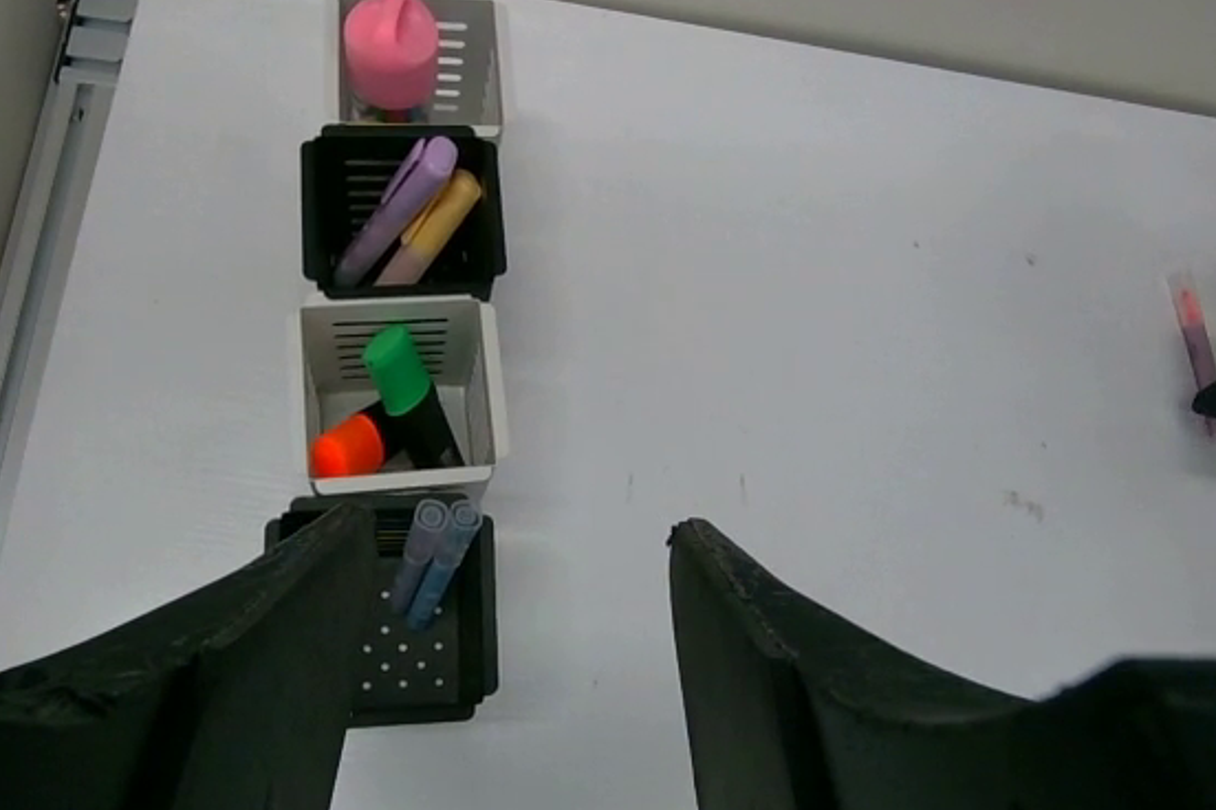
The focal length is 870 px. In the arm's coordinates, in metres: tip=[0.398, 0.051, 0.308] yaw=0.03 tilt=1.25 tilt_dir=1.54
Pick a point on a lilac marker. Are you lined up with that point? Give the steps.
Lilac marker: at (428, 166)
Going straight down, the gripper lands at: (436, 674)
Error right in the image: about -0.020 m
Error up in the image: about 0.206 m
Image right, in the arm's axes = (cos(yaw), sin(yaw)) = (cos(0.03), sin(0.03)) = (1.000, 0.030)
Image up, in the arm's axes = (-sin(yaw), cos(yaw)) = (-0.030, 1.000)
Move = error right * image right + error up * image up = -0.020 * (1.000, 0.030) + 0.206 * (-0.030, 1.000) = (-0.026, 0.205) m
New position = tip + move = (0.398, 0.051) + (-0.026, 0.205) = (0.372, 0.256) m
Length of the move = sqrt((-0.026)^2 + 0.205^2) = 0.207 m
Lined up (within 0.02 m)? 0.207 >= 0.02, so no
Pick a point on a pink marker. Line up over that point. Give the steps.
Pink marker: at (388, 29)
Going straight down, the gripper lands at: (436, 674)
Error right in the image: about -0.040 m
Error up in the image: about 0.256 m
Image right, in the arm's axes = (cos(yaw), sin(yaw)) = (cos(0.03), sin(0.03)) = (1.000, 0.030)
Image up, in the arm's axes = (-sin(yaw), cos(yaw)) = (-0.030, 1.000)
Move = error right * image right + error up * image up = -0.040 * (1.000, 0.030) + 0.256 * (-0.030, 1.000) = (-0.048, 0.255) m
New position = tip + move = (0.398, 0.051) + (-0.048, 0.255) = (0.350, 0.306) m
Length of the move = sqrt((-0.048)^2 + 0.255^2) = 0.259 m
Lined up before moving (within 0.02 m)? 0.259 >= 0.02, so no
